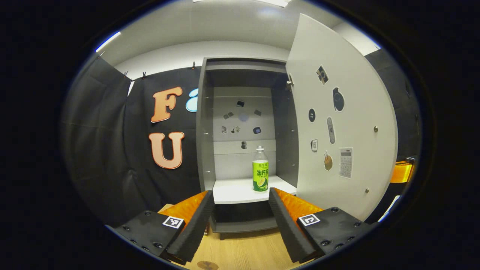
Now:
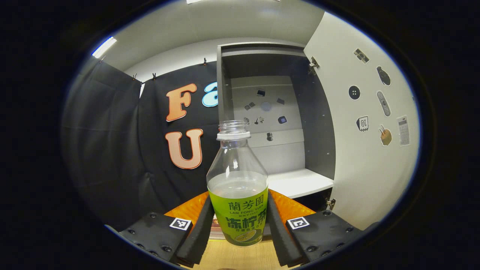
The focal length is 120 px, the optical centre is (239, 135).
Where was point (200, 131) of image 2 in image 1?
[181, 134]
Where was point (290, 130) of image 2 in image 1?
[263, 140]
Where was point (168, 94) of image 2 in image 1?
[154, 95]
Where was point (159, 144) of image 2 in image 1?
[142, 144]
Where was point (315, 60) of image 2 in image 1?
[291, 78]
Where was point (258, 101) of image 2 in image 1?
[236, 111]
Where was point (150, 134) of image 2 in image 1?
[135, 133]
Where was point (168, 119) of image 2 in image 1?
[152, 120]
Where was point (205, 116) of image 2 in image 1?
[187, 121]
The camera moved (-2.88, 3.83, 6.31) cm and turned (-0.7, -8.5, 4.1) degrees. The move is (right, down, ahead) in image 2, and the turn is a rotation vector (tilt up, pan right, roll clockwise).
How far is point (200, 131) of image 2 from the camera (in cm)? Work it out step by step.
In image 1: (181, 134)
Lens distortion: small
With the camera's turn undone = (181, 134) rotated by (0.7, 8.5, -4.1) degrees = (202, 136)
Shift in y = 136 - 131 = 5 px, too small to triangulate
Depth ~ 74.1 cm
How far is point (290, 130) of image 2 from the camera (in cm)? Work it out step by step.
In image 1: (263, 140)
Lens distortion: small
With the camera's turn undone = (263, 140) rotated by (0.7, 8.5, -4.1) degrees = (282, 136)
Shift in x = 282 - 290 = -8 px, too small to triangulate
Depth ~ 58.9 cm
